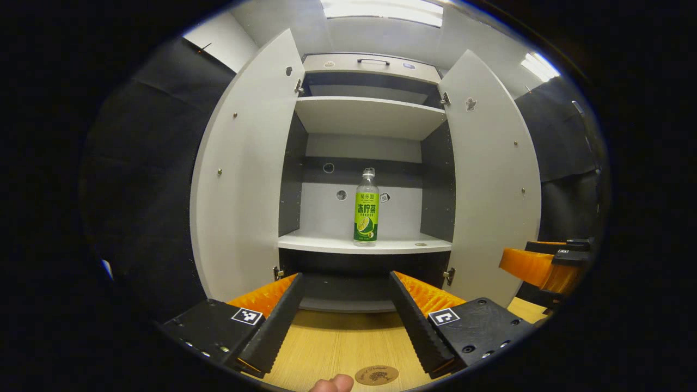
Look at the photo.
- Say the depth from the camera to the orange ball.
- I can't find the orange ball in this picture.
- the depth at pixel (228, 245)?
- 19.2 cm
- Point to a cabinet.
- (370, 116)
